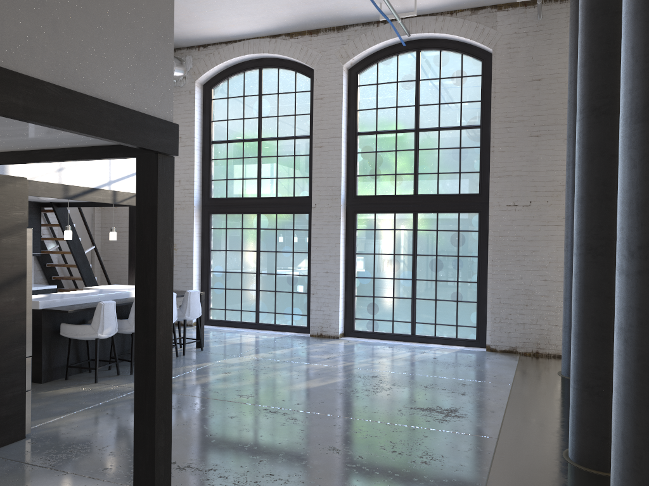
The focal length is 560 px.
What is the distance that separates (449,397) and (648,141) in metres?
5.13

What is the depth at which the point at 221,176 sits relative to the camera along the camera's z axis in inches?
433

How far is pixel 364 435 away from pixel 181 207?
7.25 meters

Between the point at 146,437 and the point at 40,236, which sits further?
the point at 40,236

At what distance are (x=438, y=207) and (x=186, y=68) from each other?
18.2 ft

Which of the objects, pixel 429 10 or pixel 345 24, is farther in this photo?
pixel 345 24

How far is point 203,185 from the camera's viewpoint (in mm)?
11075

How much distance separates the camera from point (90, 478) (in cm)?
395

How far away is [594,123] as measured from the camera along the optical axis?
4.22m

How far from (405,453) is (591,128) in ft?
9.55

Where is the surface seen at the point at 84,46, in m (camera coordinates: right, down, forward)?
(-1.17, -1.01, 2.75)

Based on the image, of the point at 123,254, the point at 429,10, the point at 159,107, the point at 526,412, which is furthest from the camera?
the point at 123,254

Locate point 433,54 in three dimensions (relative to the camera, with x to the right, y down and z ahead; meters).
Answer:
(1.83, -3.32, 9.43)

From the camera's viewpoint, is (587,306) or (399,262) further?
(399,262)

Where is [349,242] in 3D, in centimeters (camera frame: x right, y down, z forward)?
(44, -17, 996)

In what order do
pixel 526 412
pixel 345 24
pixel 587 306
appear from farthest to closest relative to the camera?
pixel 345 24 > pixel 526 412 > pixel 587 306

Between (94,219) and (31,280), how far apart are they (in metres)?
7.24

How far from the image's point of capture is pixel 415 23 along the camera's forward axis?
9213mm

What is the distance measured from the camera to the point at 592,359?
4227 mm

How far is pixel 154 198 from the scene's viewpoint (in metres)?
3.28

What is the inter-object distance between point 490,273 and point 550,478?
16.5 ft

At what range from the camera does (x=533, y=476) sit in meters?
4.09

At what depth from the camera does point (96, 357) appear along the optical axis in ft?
21.5
